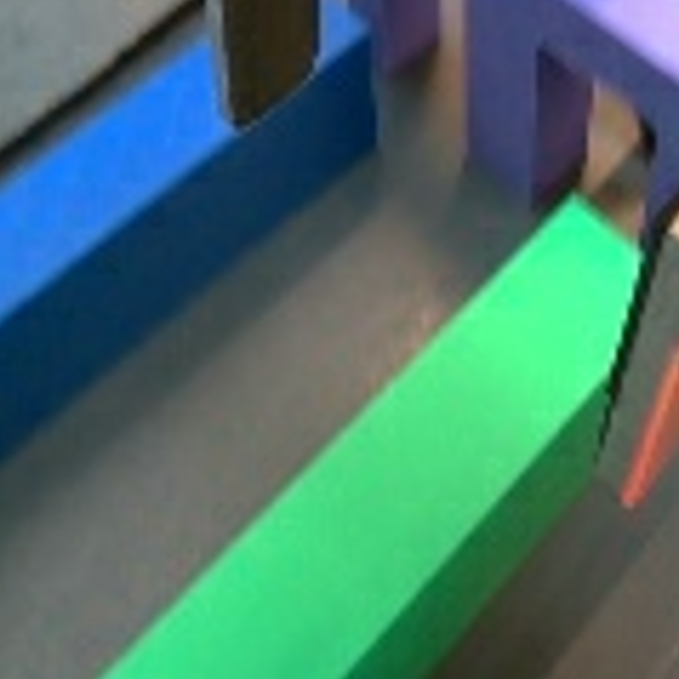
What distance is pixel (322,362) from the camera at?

27.9 cm

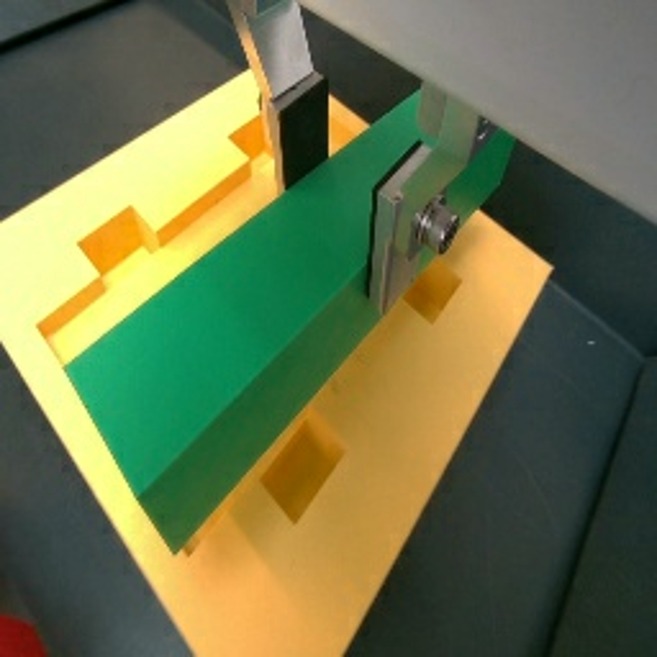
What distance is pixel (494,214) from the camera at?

31.1 cm

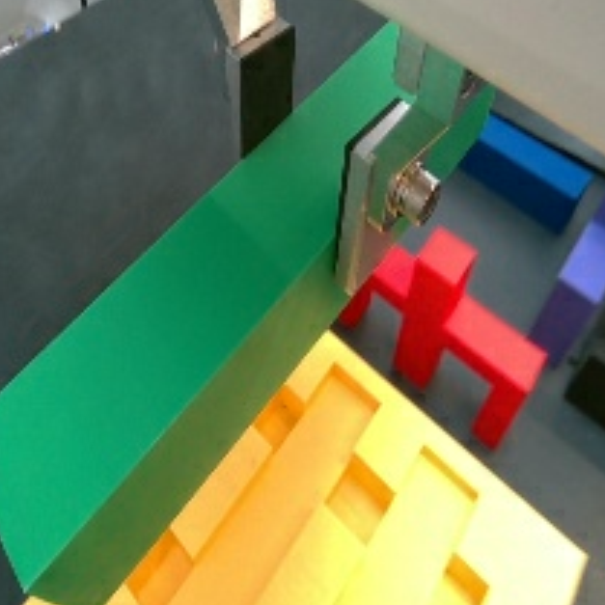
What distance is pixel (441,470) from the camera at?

29.7 cm

